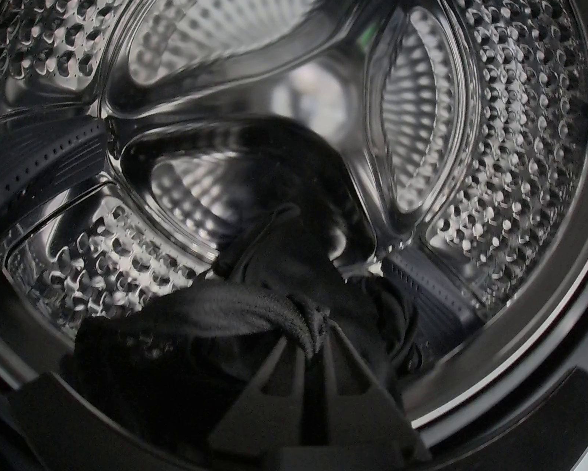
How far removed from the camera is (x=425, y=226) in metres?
0.271

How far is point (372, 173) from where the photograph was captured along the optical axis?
210 mm

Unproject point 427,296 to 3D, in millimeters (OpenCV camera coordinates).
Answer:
(153, 74, 188)

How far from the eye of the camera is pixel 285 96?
0.151m

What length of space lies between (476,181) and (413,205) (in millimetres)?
104

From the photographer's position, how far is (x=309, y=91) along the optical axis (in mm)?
148

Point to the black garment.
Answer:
(199, 316)

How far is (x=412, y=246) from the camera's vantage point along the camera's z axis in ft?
0.912

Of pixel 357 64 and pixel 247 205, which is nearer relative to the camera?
pixel 357 64

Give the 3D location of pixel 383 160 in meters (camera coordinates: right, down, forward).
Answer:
(0.107, -0.089, 0.202)

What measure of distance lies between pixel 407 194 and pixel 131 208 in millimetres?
379

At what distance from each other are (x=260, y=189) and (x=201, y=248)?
12.7cm

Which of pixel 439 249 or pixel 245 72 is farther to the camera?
pixel 439 249

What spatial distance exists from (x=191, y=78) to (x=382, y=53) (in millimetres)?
195

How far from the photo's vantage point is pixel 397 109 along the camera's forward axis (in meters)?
0.174

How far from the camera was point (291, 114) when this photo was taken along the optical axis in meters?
0.162

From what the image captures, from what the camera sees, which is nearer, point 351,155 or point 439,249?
point 351,155

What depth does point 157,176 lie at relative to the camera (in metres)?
0.203
